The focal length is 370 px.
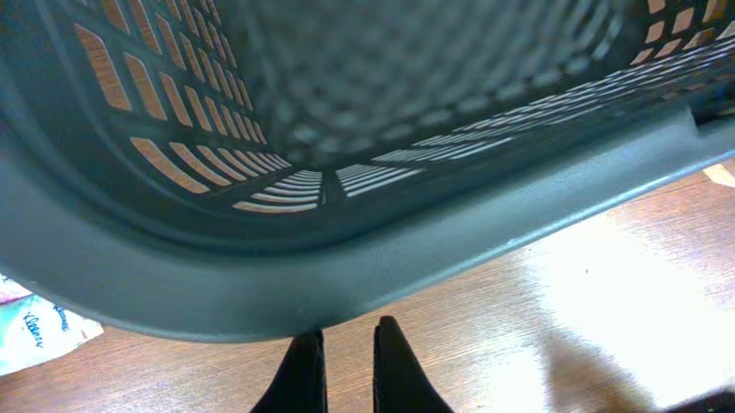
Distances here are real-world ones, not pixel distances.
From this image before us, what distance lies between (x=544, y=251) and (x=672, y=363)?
0.19 meters

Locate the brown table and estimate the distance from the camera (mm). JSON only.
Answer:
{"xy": [597, 299], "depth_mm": 387}

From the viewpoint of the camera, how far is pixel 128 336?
0.34 meters

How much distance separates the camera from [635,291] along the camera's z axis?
39.1cm

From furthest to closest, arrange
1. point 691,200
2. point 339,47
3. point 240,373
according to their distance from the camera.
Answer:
point 691,200 > point 240,373 > point 339,47

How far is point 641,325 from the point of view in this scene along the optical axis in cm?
39.3

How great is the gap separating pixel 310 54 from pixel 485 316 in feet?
0.98

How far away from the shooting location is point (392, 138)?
0.33 metres

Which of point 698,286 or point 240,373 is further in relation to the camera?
point 698,286

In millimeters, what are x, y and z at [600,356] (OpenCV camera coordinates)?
(244, 157, 389)

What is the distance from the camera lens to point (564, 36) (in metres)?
0.34

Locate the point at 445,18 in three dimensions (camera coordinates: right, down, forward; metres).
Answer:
(0.068, -0.168, 0.330)

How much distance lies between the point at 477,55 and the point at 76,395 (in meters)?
0.48

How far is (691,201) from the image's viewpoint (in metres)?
0.39

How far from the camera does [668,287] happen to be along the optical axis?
39.4 centimetres

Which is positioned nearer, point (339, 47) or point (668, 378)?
point (339, 47)

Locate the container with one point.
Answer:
[379, 270]

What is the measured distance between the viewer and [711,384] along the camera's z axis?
0.40 metres

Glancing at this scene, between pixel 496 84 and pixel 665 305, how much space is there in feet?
0.99
